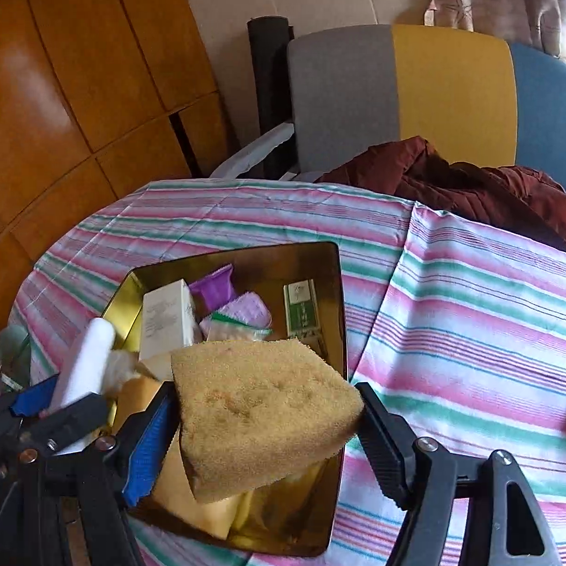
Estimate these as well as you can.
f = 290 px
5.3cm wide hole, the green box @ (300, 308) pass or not yes
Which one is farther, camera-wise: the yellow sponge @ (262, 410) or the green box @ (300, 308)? green box
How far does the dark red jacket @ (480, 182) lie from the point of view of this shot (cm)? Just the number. 37
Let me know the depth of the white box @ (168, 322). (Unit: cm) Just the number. 27
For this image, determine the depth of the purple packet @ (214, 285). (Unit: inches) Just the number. 12
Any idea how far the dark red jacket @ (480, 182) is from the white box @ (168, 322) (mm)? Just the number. 554
